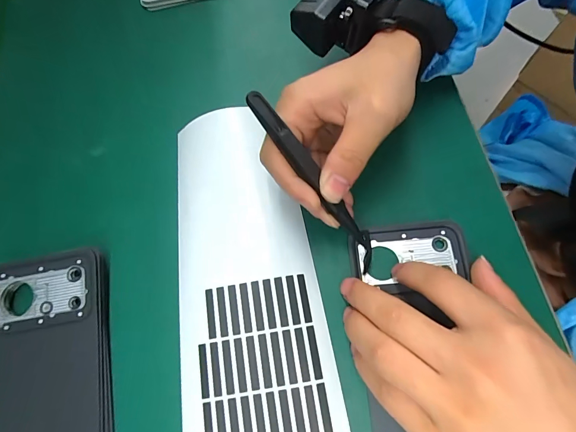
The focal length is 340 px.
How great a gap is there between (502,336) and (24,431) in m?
0.26

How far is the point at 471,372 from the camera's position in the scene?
14.5 centimetres

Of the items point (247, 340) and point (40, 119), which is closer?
point (247, 340)

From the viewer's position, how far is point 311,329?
206mm

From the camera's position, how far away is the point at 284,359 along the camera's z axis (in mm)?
200

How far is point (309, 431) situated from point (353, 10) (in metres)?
0.25

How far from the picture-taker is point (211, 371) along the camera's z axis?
20.1 cm

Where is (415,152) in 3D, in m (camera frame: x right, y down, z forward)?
(0.093, -0.047, 0.250)

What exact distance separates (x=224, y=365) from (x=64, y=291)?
0.11 metres

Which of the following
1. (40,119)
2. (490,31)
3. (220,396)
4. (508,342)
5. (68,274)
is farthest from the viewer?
(40,119)

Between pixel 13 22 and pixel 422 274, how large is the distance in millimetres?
586

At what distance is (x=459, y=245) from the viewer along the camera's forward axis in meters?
0.22

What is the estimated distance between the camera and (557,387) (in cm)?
13.9

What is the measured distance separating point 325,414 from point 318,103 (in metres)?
0.17

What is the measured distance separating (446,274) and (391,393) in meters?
0.07

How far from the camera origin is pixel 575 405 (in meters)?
0.14

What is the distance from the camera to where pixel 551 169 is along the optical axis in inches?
13.86

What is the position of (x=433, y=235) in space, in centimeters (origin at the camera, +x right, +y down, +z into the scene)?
(9.6, 1.3, 22.4)

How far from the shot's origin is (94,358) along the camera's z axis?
0.20 meters

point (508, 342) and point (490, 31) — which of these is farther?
point (490, 31)

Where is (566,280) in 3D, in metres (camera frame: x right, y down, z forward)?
(0.251, 0.059, 0.307)

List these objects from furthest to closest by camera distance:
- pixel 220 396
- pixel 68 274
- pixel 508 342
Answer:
1. pixel 68 274
2. pixel 220 396
3. pixel 508 342

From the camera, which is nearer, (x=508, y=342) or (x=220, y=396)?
(x=508, y=342)
